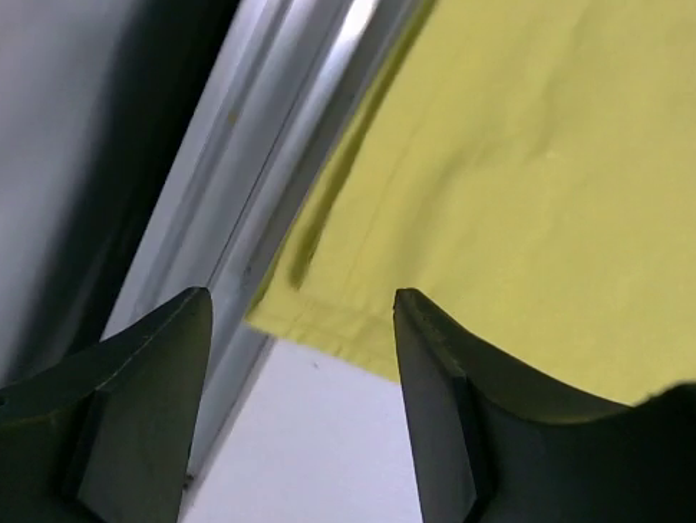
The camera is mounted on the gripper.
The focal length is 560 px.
Input: Is pixel <353, 53> farther from the camera than pixel <543, 318>? (Y/N)
Output: N
Input: Please report the distance between the lens and the metal rail seen at <304, 102>. Tell me briefly.
Output: Somewhere near 23.4 cm.
Input: Pixel <422, 444> or pixel <267, 85>, farther from camera? Tell me briefly.
Output: Pixel <267, 85> is more distant.
Input: Looking at this photo, what's the depth of pixel <180, 173>? Tell me briefly.
Output: Its depth is about 25.6 cm.
Input: If I'm looking through this camera, how far away is pixel <399, 53>? Tell me briefly.
Output: Somewhere near 21.1 cm.
Input: Let me know whether pixel <448, 358> is farther from the camera than 23 cm. (Y/N)
Output: N
